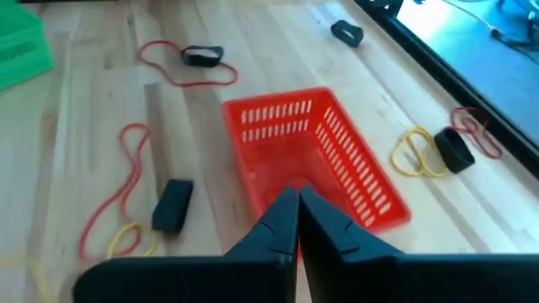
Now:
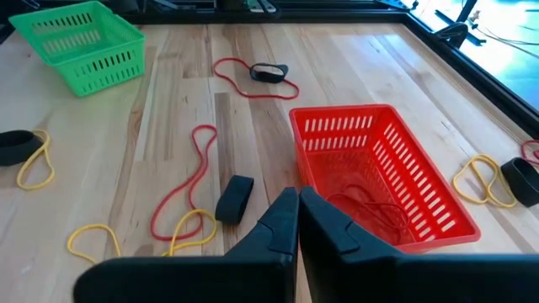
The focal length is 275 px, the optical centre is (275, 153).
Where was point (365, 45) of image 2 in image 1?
[306, 17]
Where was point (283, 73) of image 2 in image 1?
[218, 56]
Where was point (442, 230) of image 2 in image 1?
[380, 213]
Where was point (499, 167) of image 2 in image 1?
[433, 137]
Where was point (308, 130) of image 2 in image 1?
[246, 121]
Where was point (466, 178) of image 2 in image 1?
[403, 152]
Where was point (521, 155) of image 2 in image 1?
[451, 123]
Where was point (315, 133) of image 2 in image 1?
[254, 123]
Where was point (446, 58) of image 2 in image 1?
[385, 27]
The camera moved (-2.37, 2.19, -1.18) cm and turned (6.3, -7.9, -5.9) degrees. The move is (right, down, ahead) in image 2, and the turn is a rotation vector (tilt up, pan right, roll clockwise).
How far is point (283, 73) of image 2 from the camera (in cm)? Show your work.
Same point in image 1: (218, 56)
Lens distortion: small
With the camera's turn undone = (218, 56) rotated by (-6.3, 7.9, 5.9) degrees = (266, 87)
Disparity in x = 266 - 283 = -17 px
Pixels from centre = 266 - 275 = -9 px
Depth = (focal length * move right - pixels from centre * move ahead) / disparity = (275 * (-2.37) - (-9) * (-1.18)) / (-17) = (-651.75 - 10.62) / (-17) = -662.37 / (-17) = 39.0 cm
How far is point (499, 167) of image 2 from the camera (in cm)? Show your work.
Same point in image 1: (433, 137)
Lens distortion: small
With the camera's turn undone = (433, 137) rotated by (-6.3, 7.9, 5.9) degrees = (488, 187)
Disparity in y = 187 - 167 = 20 px
Pixels from centre = 187 - 153 = 34 px
Depth = (focal length * move down - pixels from centre * move ahead) / disparity = (275 * 2.19 - 34 * (-1.18)) / 20 = (602.25 - (-40.12)) / 20 = 642.37 / 20 = 32.1 cm
